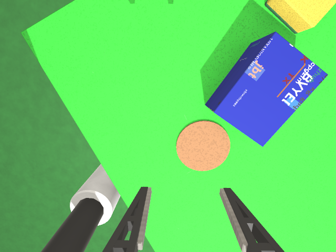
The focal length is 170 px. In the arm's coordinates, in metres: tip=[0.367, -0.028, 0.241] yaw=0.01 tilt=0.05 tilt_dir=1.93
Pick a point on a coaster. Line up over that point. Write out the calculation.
Coaster: at (203, 145)
Going straight down, the gripper lands at: (178, 118)
Error right in the picture ≈ 0.049 m
Error up in the picture ≈ -0.050 m
Picture right, in the arm's axes = (cos(yaw), sin(yaw)) = (cos(0.01), sin(0.01)) = (1.000, 0.010)
Picture up, in the arm's axes = (-sin(yaw), cos(yaw)) = (-0.010, 1.000)
Move = error right · picture right + error up · picture up = 0.049 · (1.000, 0.010) + (-0.050) · (-0.010, 1.000) = (0.050, -0.050) m
Goal = tip + move = (0.367, -0.028) + (0.050, -0.050) = (0.417, -0.078) m
Length of the move = √(0.050² + (-0.050)²) = 0.071 m
Lined up before moving (within 0.02 m)? 0.071 ≥ 0.02, so no
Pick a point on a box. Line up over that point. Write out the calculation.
Box: at (265, 87)
Going straight down, the gripper lands at: (178, 118)
Error right in the picture ≈ 0.115 m
Error up in the picture ≈ 0.061 m
Picture right, in the arm's axes = (cos(yaw), sin(yaw)) = (cos(0.01), sin(0.01)) = (1.000, 0.010)
Picture up, in the arm's axes = (-sin(yaw), cos(yaw)) = (-0.010, 1.000)
Move = error right · picture right + error up · picture up = 0.115 · (1.000, 0.010) + 0.061 · (-0.010, 1.000) = (0.114, 0.062) m
Goal = tip + move = (0.367, -0.028) + (0.114, 0.062) = (0.481, 0.034) m
Length of the move = √(0.114² + 0.062²) = 0.130 m
Lined up before moving (within 0.02 m)? 0.130 ≥ 0.02, so no
